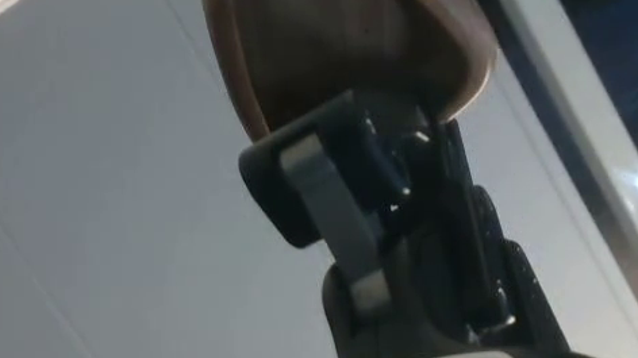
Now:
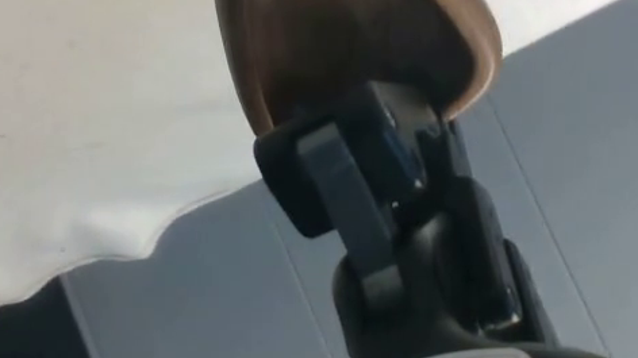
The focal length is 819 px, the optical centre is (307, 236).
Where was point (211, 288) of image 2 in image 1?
out of view
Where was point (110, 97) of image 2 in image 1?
out of view
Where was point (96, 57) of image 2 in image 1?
out of view
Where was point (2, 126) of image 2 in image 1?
out of view
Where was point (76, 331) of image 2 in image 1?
out of view
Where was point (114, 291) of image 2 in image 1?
out of view
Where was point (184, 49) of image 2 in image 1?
out of view
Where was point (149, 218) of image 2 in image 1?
out of view
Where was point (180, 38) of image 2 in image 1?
out of view
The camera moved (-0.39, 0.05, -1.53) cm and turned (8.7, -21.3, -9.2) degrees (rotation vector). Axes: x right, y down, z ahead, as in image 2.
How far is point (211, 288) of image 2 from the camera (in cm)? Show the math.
In image 1: out of view, so can't triangulate
Depth by eye ≈ 137.4 cm
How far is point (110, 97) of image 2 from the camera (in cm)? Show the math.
In image 1: out of view, so can't triangulate
Depth by eye ≈ 41.7 cm
